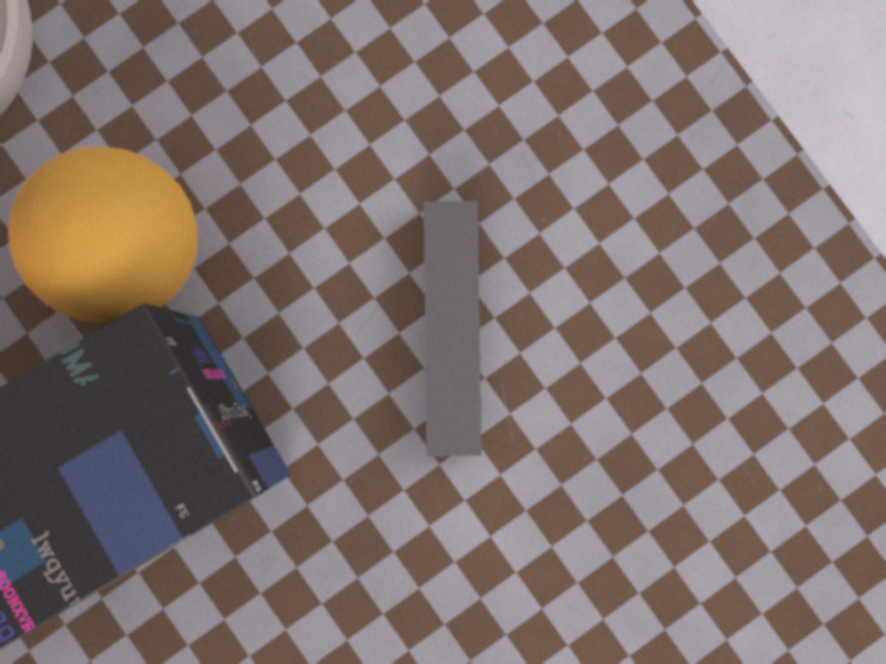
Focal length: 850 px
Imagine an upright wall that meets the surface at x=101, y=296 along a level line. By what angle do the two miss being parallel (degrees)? 39°
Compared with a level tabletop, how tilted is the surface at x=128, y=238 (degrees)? 37°
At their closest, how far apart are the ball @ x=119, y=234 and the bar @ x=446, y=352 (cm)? 8.8 cm
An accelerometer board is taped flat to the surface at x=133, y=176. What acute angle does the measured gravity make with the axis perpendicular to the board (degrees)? 50°
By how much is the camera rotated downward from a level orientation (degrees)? 87°
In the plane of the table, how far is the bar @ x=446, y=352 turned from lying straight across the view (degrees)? 89°
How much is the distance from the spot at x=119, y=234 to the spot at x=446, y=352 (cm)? 12.9 cm
